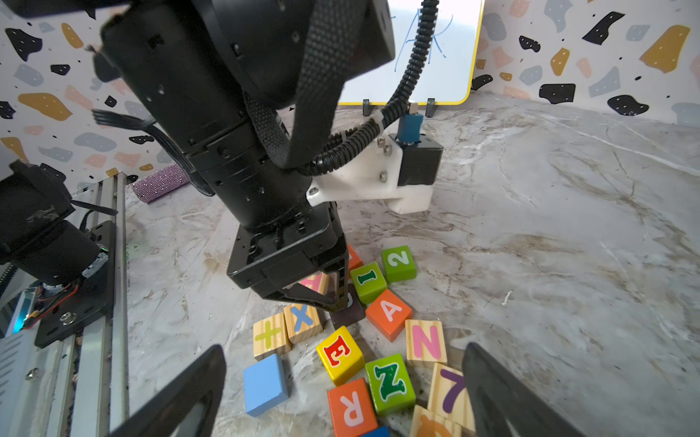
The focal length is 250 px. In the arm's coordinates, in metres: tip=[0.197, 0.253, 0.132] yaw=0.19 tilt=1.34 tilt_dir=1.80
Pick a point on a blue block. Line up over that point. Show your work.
Blue block: at (266, 390)
Going straight down, the gripper lands at: (371, 427)
Offset right in the image ≈ -0.080 m
Offset up in the image ≈ 0.023 m
Image right, in the arm's axes = (cos(yaw), sin(yaw)) = (cos(0.19), sin(0.19)) = (0.982, 0.189)
Image up, in the arm's axes = (-sin(yaw), cos(yaw)) = (-0.189, 0.982)
Move = offset right × image right + offset up × image up = -0.080 × (0.982, 0.189) + 0.023 × (-0.189, 0.982) = (-0.083, 0.007) m
Goal = tip + move = (0.197, 0.253) + (-0.083, 0.007) = (0.114, 0.260) m
Length of the move = √((-0.083)² + 0.007²) = 0.083 m
Lined up before moving (within 0.02 m)? 0.083 ≥ 0.02, so no
